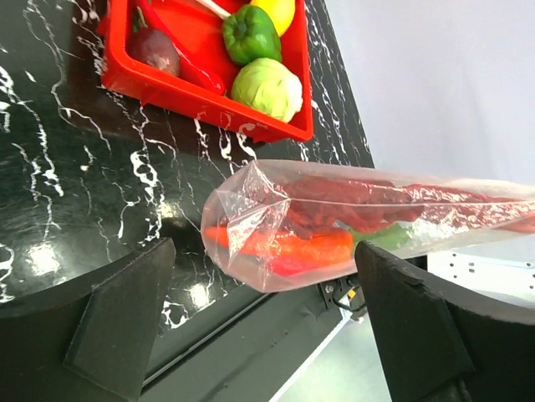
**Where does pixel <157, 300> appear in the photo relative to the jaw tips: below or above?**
Below

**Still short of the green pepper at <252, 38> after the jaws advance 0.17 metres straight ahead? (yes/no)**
Yes

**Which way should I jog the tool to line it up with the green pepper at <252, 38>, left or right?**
Left

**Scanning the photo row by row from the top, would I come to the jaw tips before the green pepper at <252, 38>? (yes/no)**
No

